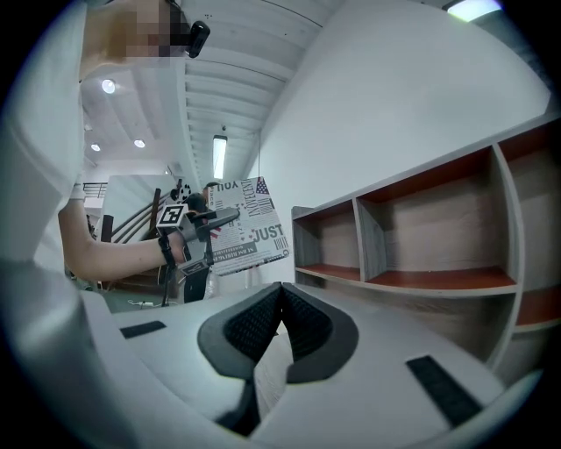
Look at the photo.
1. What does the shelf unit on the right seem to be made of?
Wood or wood-like board
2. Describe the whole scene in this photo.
A wide, fisheye view from a gripper shows a white room with a bare wall and an empty set of shelves on the right. On the left, a person in white reaches out an arm wearing a device with a black-and-white square marker. Behind the hand is a flat panel printed with words and a flag, and lights hang from the ceiling.
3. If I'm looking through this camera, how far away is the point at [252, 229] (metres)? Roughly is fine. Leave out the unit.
0.31
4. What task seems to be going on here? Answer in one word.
Demonstration
